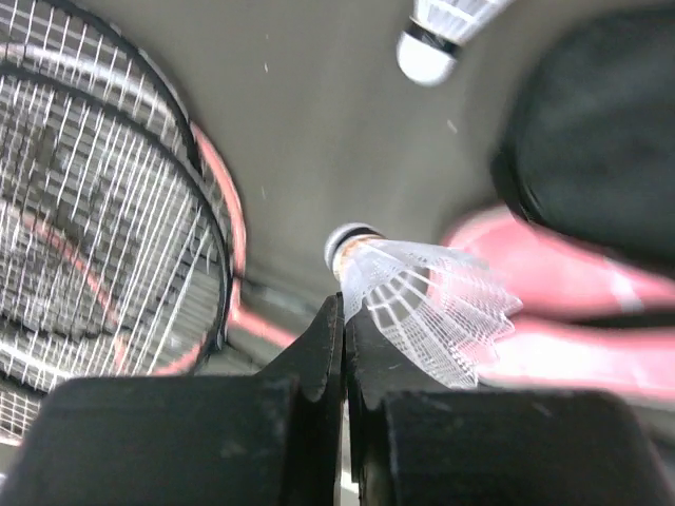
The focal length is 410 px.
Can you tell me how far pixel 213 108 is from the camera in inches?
9.22

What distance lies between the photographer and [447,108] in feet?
0.715

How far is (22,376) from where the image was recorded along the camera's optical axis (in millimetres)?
280

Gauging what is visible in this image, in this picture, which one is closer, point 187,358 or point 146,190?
point 146,190

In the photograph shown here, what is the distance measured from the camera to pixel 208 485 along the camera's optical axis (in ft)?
0.094

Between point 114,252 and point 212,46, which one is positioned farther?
point 114,252

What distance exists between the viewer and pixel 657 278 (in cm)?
21.1

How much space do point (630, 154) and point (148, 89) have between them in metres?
0.243

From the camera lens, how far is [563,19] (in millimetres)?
199

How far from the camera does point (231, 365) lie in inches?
11.08

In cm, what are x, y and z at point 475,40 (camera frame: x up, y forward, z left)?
(10.8, 20.7, -6.7)

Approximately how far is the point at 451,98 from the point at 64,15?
21.3 cm

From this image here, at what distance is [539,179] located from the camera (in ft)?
0.599

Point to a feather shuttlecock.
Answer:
[426, 306]

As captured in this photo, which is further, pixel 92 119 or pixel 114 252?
pixel 114 252

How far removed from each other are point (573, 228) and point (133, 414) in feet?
0.680

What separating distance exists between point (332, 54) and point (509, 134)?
103mm

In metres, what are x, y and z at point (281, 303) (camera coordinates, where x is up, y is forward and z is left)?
(-0.031, 0.260, 0.039)
